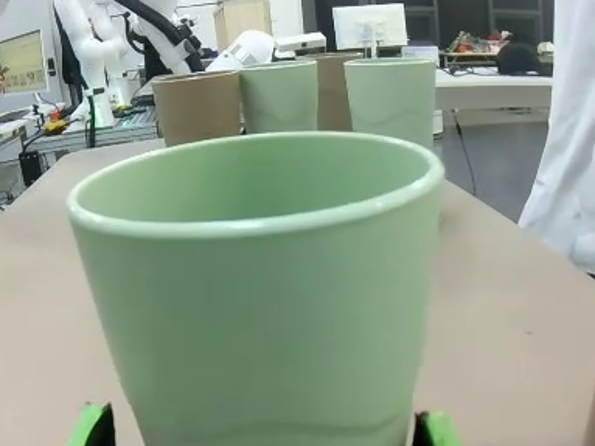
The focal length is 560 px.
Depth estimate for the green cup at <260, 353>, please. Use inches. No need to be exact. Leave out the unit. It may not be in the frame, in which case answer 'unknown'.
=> 4
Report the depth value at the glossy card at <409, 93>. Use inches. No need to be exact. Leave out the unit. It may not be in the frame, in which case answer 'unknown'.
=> unknown
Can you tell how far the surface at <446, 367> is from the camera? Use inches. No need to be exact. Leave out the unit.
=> 13
